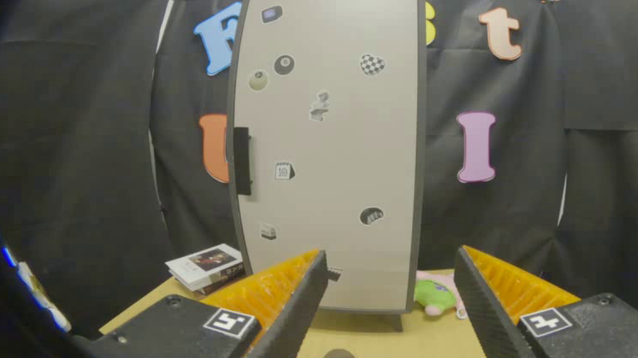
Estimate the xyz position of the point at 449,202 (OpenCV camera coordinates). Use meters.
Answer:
(0.517, 0.120, 1.039)

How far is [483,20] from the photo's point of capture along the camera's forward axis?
33.06 inches

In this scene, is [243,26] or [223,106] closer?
[243,26]

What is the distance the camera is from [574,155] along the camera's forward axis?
817 millimetres

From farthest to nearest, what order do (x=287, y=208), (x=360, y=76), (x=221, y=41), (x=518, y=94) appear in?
(x=221, y=41) → (x=518, y=94) → (x=287, y=208) → (x=360, y=76)

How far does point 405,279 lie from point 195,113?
3.553 feet

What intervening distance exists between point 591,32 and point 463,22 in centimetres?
58.1

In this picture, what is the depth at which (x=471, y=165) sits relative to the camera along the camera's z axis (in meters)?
0.977

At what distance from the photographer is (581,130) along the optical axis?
0.755 metres

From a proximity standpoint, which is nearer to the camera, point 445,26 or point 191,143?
point 445,26

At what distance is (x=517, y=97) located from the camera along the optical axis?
2.863ft

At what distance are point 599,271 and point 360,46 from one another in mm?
1248

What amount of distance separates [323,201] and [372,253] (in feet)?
0.520

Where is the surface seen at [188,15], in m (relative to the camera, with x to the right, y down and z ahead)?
(-0.733, -0.889, 1.080)

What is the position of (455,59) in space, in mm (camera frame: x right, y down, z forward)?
(520, -544, 914)

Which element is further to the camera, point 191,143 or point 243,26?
point 191,143

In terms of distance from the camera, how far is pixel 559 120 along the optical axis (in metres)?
0.848

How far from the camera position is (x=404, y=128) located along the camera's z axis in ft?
1.563

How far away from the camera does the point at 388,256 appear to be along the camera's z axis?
0.545 meters

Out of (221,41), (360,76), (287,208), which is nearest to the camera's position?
(360,76)

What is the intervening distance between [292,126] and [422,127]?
0.246 meters

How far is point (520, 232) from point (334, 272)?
37.22 inches

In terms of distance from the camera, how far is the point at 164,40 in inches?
42.54
